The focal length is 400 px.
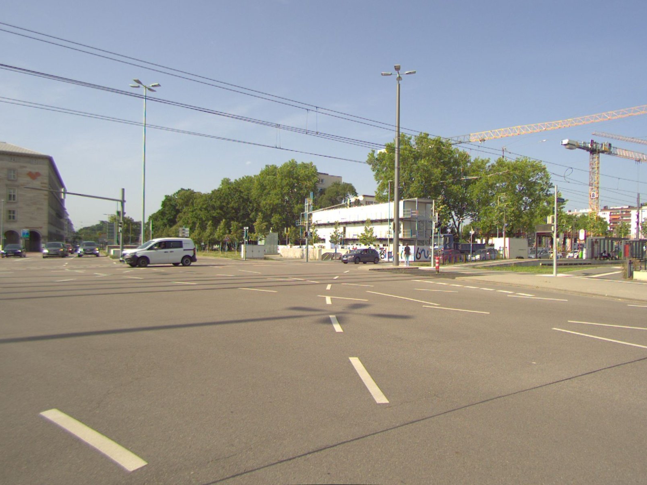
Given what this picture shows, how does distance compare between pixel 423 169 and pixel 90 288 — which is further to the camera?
pixel 423 169

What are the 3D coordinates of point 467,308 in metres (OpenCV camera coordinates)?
(3.39, 1.50, 9.25)

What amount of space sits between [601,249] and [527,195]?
22395 mm

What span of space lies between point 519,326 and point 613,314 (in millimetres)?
3355

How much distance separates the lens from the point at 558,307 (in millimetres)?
9726

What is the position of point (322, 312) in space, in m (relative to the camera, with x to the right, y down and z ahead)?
(-0.02, 1.41, 8.39)

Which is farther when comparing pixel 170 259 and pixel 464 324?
pixel 170 259

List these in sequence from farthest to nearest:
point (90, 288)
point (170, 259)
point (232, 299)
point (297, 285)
1. point (170, 259)
2. point (297, 285)
3. point (90, 288)
4. point (232, 299)

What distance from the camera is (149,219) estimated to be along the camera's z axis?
38915 mm

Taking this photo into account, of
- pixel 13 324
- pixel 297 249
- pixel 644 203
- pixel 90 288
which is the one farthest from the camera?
pixel 297 249

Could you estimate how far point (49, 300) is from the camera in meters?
9.37

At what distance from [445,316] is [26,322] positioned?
7.68 metres

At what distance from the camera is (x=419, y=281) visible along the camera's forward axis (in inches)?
595

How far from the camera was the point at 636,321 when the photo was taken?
26.9 feet

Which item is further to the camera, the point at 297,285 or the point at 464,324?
the point at 297,285

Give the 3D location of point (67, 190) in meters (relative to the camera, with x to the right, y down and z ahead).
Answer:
(-21.60, -4.23, 34.54)

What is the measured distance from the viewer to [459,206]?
2899 inches

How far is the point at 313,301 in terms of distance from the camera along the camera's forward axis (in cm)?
975

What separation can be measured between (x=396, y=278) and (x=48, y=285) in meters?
11.9

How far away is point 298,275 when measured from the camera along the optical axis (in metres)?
17.4

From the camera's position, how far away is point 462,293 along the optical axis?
1170cm

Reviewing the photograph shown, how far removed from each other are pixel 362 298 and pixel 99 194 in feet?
111

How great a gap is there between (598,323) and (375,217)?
5500cm
